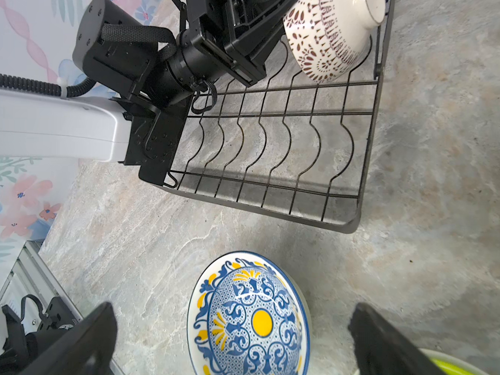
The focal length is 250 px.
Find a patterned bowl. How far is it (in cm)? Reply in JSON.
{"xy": [323, 29], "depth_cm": 21.9}
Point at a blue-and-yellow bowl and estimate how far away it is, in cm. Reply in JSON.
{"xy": [250, 325], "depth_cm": 26.2}
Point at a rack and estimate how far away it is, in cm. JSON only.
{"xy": [350, 225], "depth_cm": 27.3}
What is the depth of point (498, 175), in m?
0.23
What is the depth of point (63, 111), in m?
0.24
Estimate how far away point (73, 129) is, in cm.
25.0
